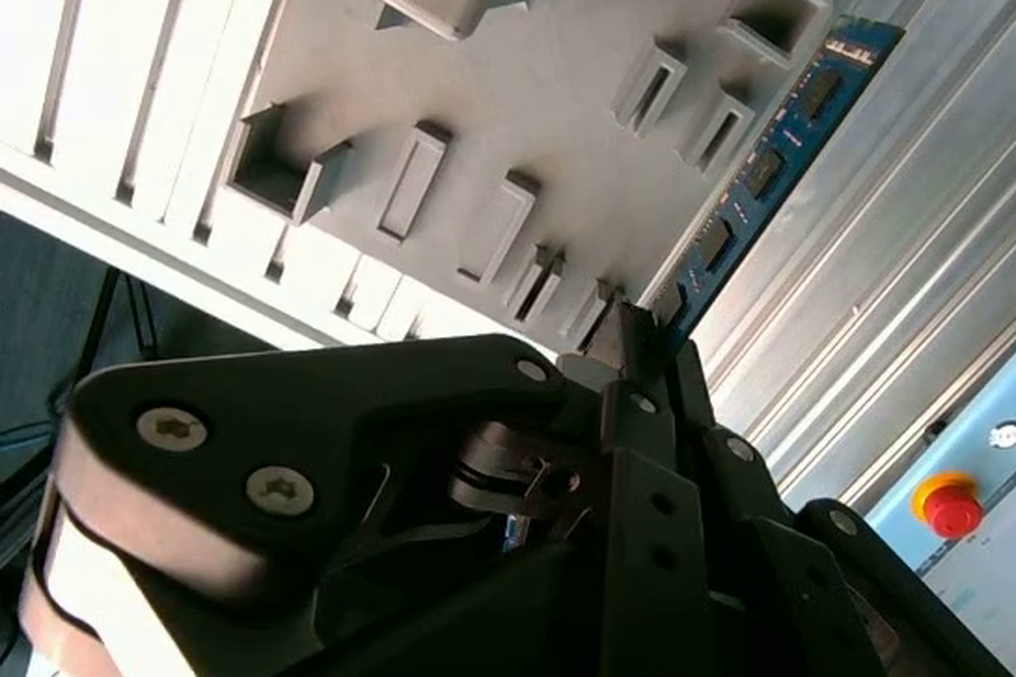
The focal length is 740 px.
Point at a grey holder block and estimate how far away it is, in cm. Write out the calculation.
Pixel: (653, 82)
Edge pixels: (626, 125), (670, 52)
Apparent size = sqrt((670 - 626)^2 + (125 - 52)^2) = 85 px
True size ≈ 3.7 cm
Depth = focal length * true size / apparent size = 740 * 3.7 / 85 = 32.2 cm
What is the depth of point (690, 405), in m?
0.143
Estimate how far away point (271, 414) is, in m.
0.084
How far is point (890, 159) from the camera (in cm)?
35.6
